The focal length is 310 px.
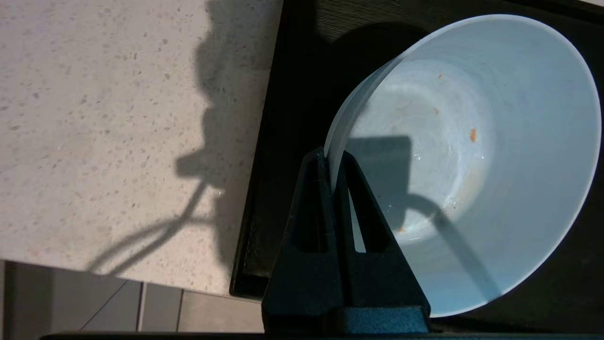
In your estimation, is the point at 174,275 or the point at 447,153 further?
the point at 174,275

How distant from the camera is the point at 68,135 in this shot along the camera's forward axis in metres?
0.212

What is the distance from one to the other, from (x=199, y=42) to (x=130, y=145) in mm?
86

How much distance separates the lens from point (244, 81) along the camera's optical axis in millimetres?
208

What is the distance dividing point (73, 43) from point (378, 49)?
0.657 ft

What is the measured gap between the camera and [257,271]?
231 millimetres

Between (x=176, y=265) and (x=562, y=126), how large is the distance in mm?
251

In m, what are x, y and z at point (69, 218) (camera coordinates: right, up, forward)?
(-0.168, -0.032, 0.224)

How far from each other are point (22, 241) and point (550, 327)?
16.49 inches

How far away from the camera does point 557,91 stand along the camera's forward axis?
0.411ft

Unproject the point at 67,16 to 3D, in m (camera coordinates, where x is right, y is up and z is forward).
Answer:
(-0.148, 0.102, 0.196)

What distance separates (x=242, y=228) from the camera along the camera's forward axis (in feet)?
0.693

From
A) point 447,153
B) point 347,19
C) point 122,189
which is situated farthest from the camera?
point 122,189

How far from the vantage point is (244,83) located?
0.208 m

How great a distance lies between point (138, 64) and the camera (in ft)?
0.669

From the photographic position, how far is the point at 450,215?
0.593ft

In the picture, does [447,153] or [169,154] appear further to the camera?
[169,154]

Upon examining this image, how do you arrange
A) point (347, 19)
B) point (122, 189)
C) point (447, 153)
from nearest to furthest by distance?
point (447, 153), point (347, 19), point (122, 189)

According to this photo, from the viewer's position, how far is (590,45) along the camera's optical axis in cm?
20.8

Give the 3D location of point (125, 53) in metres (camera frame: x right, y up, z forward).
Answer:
(-0.115, 0.080, 0.202)

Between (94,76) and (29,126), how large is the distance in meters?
0.058

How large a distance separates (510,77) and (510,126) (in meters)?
0.028

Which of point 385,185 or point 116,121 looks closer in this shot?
point 385,185
